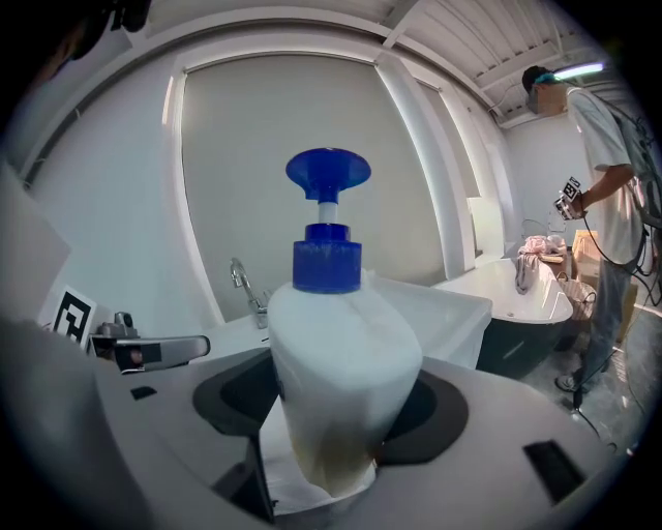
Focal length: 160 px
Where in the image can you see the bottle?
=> 341,373
